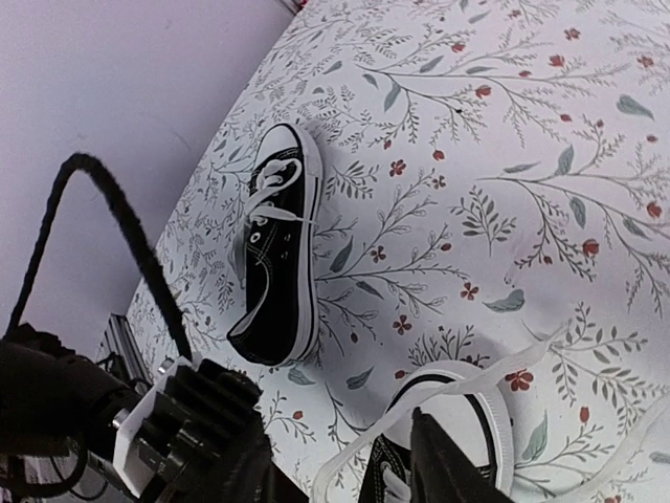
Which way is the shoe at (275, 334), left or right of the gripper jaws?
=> Aligning the TCP with the shoe at (275, 334) requires a shift to the left.
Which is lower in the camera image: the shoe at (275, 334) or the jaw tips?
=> The jaw tips are lower in the camera image.
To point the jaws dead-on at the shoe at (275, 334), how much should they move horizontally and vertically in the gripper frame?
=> The alignment correction needed for the shoe at (275, 334) in the tool frame is 5 cm left and 9 cm down.
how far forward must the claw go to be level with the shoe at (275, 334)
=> The approach depth from the fingertips to the shoe at (275, 334) is about 15 cm.
